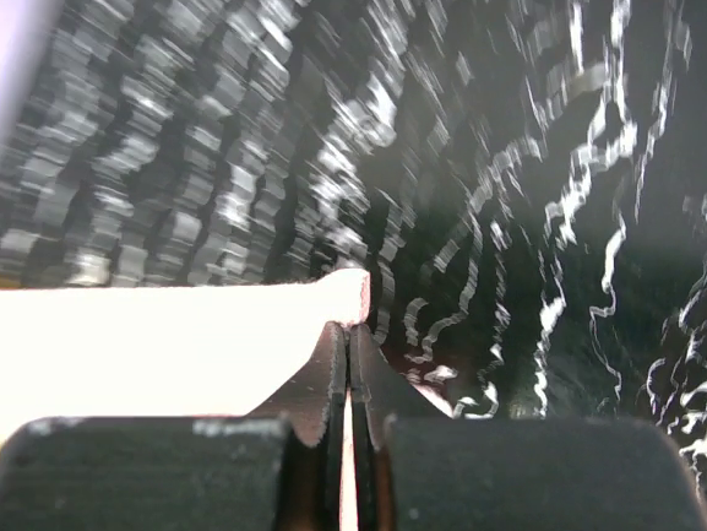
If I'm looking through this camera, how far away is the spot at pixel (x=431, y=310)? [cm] Approximately 42.0 cm.
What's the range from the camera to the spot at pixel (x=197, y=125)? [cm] Roughly 54.1 cm.
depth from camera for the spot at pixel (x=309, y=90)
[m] Roughly 0.508 m from the viewpoint.
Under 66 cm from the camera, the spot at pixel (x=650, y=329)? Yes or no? Yes.
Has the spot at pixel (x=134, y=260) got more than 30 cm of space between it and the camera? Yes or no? Yes.
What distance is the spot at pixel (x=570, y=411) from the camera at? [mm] 372 mm.
